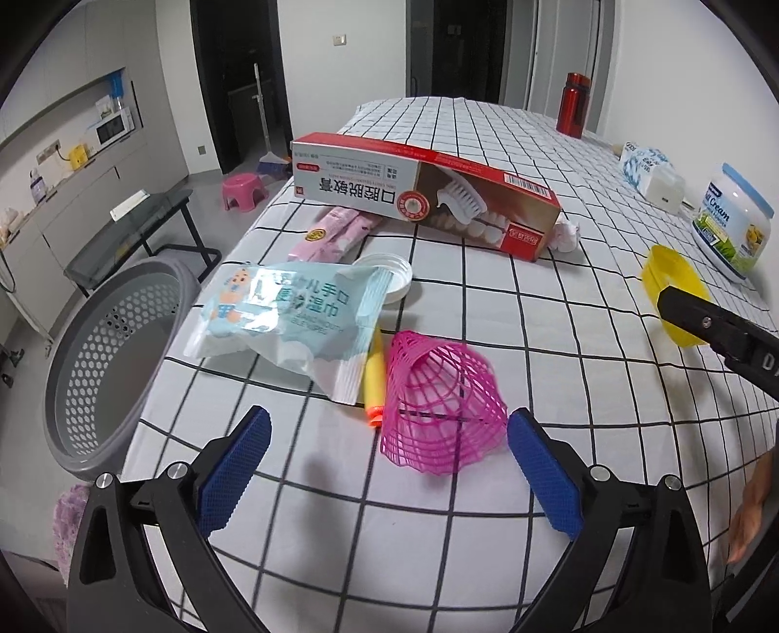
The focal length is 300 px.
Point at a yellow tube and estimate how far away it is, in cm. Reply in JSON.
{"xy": [373, 384], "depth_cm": 14.0}
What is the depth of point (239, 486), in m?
0.08
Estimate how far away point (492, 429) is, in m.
0.13
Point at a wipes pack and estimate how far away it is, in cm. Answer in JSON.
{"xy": [287, 316], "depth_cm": 13.4}
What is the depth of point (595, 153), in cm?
47.5
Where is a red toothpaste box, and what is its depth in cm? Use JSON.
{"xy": [423, 195], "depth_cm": 20.2}
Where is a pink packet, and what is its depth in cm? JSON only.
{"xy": [336, 231], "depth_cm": 20.9}
